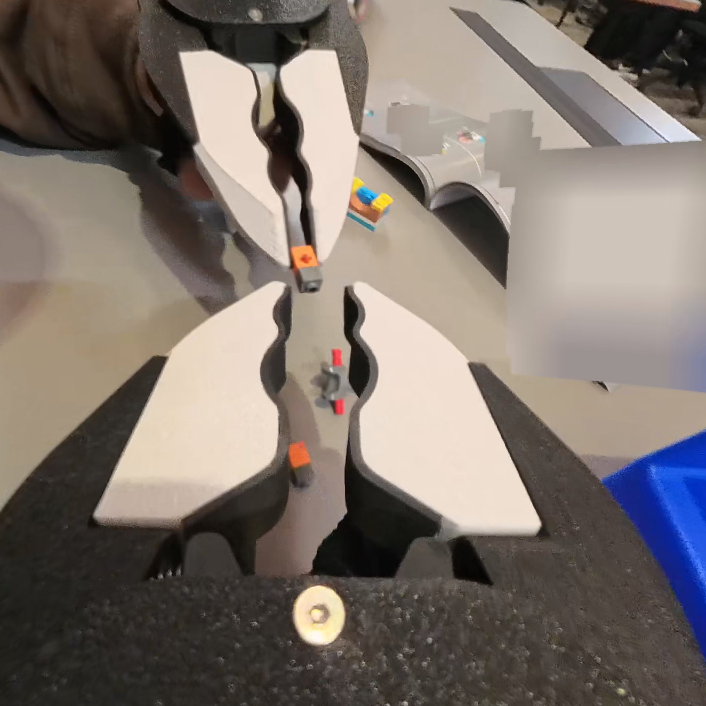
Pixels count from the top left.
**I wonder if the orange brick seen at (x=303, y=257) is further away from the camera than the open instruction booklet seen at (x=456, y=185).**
no

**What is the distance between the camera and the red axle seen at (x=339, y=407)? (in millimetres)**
208

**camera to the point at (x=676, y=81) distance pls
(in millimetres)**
3362

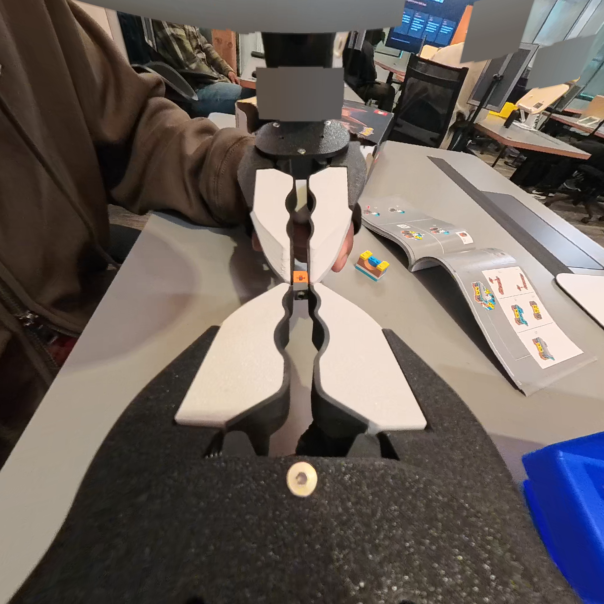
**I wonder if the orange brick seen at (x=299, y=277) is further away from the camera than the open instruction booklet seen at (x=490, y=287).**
no

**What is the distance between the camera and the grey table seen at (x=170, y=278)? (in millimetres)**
254

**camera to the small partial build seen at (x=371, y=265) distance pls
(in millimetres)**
304

